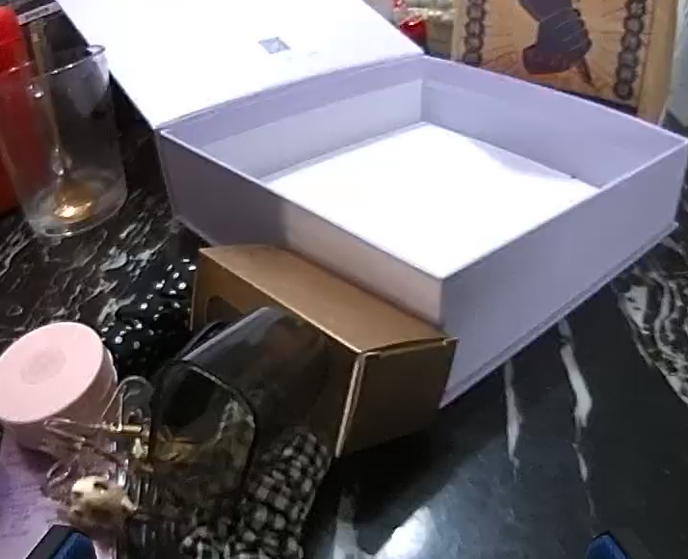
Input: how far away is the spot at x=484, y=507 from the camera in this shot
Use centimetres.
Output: 18.2
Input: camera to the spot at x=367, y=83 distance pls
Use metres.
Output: 0.414
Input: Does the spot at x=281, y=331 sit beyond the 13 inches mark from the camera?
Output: Nope.
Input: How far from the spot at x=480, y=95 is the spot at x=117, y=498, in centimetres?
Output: 36.1
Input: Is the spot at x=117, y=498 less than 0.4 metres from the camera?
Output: Yep.
